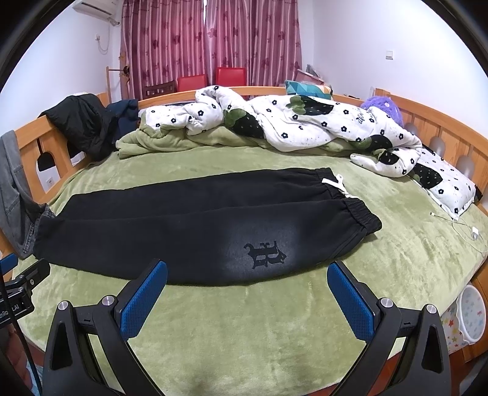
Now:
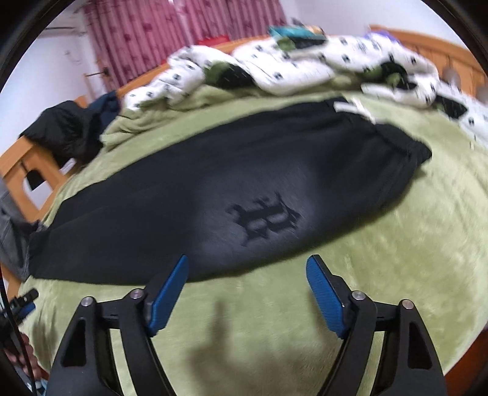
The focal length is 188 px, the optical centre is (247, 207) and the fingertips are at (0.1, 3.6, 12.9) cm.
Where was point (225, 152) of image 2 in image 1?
[238, 200]
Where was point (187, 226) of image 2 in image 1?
[217, 251]
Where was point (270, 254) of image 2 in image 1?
[268, 275]
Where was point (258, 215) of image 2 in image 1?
[262, 252]
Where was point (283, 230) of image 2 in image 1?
[276, 263]
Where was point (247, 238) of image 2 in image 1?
[255, 264]
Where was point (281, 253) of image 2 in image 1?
[274, 275]
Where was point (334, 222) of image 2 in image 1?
[305, 262]
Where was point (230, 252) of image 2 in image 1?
[244, 271]
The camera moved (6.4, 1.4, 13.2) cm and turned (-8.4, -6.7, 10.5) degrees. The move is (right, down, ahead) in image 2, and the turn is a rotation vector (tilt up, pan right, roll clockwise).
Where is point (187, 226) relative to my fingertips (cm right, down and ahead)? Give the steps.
In image 1: (217, 251)
Lens distortion: small
Corrected for the turn = (217, 251) rotated by (8.4, 6.7, -10.5) degrees = (245, 225)
Shift in x = 245 − 187 = 58 px
Pixels from centre = 245 − 247 = -2 px
Depth = (focal length × move right − pixels from centre × move ahead) ÷ shift = (188 × 6.4 − (-2) × 13.2) ÷ 58 = (1203.2 − (-26.4)) ÷ 58 = 1229.6 ÷ 58 = 21.2 cm
Right of the camera ≈ -7.0 cm
Down from the camera ≈ 2.3 cm
From the fingertips = (right, down, depth) − fingertips = (-7.0, 2.3, 21.2) − (0.1, 3.6, 12.9) = (-7.1, -1.3, 8.3) cm
Between the fingers? no
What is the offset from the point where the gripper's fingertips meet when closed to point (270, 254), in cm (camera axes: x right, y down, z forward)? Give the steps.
In image 1: (268, 275)
Lens distortion: small
Corrected for the turn = (268, 275) rotated by (8.4, 6.7, -10.5) degrees = (299, 240)
Shift in x = 299 − 270 = 29 px
Pixels from centre = 299 − 247 = 52 px
Depth = (focal length × move right − pixels from centre × move ahead) ÷ shift = (188 × 6.4 − 52 × 13.2) ÷ 29 = (1203.2 − 686.4) ÷ 29 = 516.8 ÷ 29 = 17.8 cm
Right of the camera ≈ 2.3 cm
Down from the camera ≈ 4.5 cm
From the fingertips = (right, down, depth) − fingertips = (2.3, 4.5, 17.8) − (0.1, 3.6, 12.9) = (2.2, 0.9, 4.9) cm
Between the fingers? no
